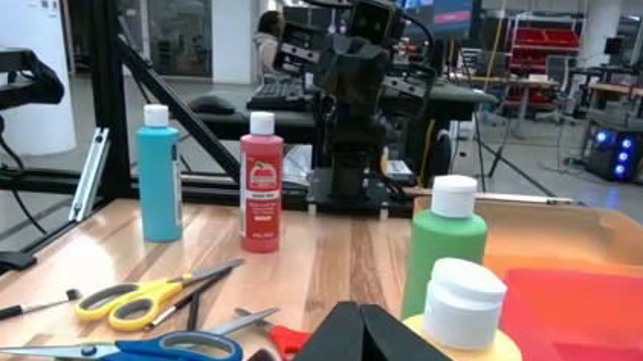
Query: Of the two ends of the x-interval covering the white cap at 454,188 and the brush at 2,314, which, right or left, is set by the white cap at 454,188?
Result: right
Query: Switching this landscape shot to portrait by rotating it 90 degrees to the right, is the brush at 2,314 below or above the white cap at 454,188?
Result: above
